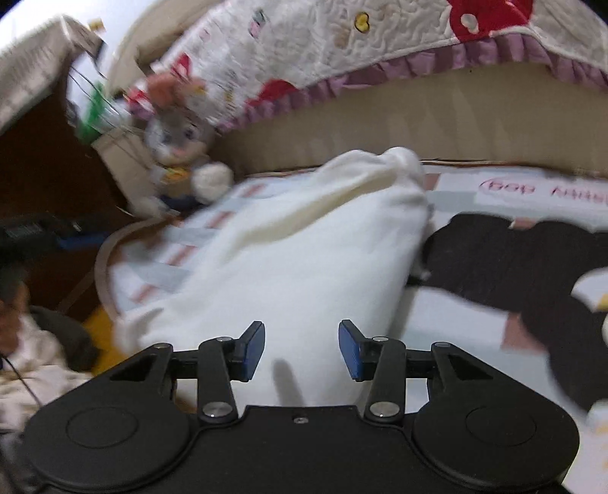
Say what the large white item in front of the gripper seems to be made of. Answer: It seems to be made of soft fabric.
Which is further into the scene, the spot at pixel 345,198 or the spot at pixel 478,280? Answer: the spot at pixel 345,198
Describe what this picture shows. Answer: A black two-fingered gripper with blue-tipped fingers faces a white cloth draped on a patterned surface, with a stuffed toy and a quilted cover with ruffled trim behind it.
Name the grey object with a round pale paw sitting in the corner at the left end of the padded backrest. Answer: a plush toy
